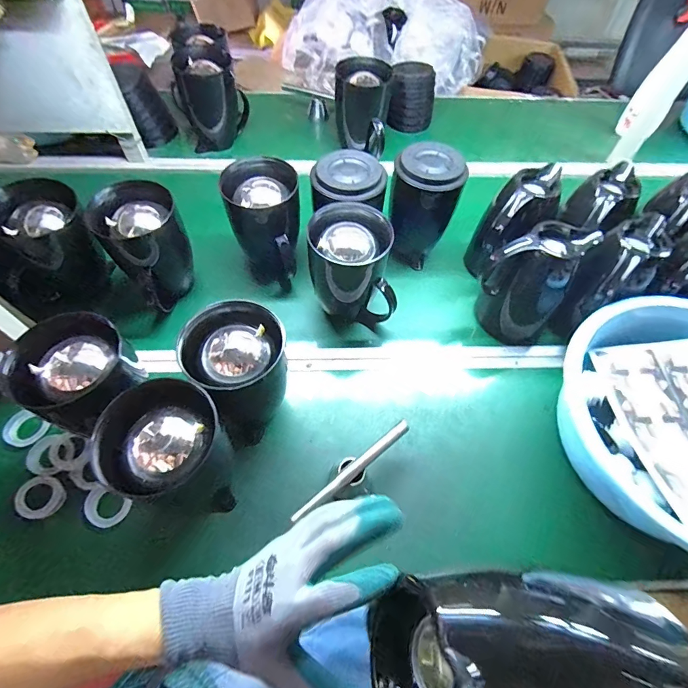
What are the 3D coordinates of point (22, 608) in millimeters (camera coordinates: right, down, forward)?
(-249, 204, 298)

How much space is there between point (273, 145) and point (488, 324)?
2.866 feet

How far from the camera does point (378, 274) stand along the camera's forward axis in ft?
2.03

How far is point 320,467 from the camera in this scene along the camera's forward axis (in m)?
0.59

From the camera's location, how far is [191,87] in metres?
0.88

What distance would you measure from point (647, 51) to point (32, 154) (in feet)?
6.93

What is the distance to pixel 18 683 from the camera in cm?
26.6

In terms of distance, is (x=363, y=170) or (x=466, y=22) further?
(x=466, y=22)

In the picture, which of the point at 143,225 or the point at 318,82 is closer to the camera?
the point at 143,225

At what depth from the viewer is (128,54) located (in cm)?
118.6

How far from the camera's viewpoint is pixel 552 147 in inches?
42.18

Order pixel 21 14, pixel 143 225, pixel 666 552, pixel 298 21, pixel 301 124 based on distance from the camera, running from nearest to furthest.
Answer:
pixel 666 552, pixel 143 225, pixel 21 14, pixel 301 124, pixel 298 21

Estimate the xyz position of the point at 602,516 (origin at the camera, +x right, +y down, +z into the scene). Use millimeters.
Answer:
(370, 246, 553)

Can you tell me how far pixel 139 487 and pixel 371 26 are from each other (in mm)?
1846

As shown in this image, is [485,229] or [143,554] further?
[485,229]

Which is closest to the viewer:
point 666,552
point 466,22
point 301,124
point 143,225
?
point 666,552

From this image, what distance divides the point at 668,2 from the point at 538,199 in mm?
1512

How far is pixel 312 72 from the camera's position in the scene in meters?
1.54

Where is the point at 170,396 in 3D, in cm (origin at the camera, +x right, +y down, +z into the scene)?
(-19.7, 5.9, 43.7)

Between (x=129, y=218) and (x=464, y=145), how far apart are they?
0.88 metres

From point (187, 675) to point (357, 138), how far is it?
102.0 centimetres

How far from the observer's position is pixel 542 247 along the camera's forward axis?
57.4 centimetres

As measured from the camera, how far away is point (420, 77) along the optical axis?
98.4cm
